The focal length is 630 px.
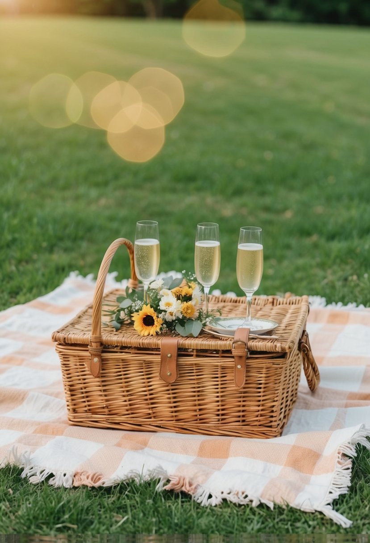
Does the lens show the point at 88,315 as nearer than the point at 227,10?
Yes

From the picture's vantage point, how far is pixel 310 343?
3.48 meters

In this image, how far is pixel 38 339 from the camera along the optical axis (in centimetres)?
358

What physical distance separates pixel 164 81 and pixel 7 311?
300 inches

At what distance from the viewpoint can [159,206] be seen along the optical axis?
20.1ft

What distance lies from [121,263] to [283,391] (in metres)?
2.62

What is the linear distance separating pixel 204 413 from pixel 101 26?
17.9 metres

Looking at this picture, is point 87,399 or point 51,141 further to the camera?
point 51,141

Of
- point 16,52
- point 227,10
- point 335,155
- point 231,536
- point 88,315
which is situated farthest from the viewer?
point 227,10

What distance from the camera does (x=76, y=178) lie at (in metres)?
6.52

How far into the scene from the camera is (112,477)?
86.6 inches

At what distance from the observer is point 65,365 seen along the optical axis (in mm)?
2570

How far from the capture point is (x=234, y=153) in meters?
7.41

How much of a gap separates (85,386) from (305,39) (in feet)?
56.9

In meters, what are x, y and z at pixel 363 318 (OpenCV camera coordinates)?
(1.05, 0.28, 3.70)

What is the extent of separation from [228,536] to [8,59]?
10.7 m

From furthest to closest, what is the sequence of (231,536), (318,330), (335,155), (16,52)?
(16,52) → (335,155) → (318,330) → (231,536)

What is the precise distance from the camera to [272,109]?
9570mm

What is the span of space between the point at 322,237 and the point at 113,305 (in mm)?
2907

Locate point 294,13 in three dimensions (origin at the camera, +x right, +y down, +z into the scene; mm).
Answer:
(5094, -11959, 29156)

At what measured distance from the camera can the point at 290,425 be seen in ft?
8.63

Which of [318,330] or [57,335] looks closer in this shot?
[57,335]

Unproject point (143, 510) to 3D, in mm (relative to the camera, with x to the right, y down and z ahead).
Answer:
(-135, 787, 2070)
